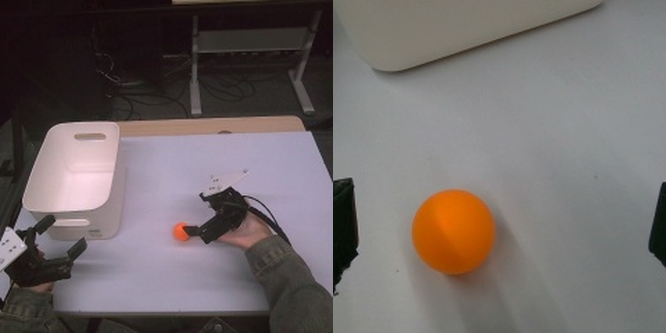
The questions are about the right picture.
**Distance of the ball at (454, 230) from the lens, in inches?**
5.2 inches.

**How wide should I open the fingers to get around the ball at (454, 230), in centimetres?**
3.8 centimetres.

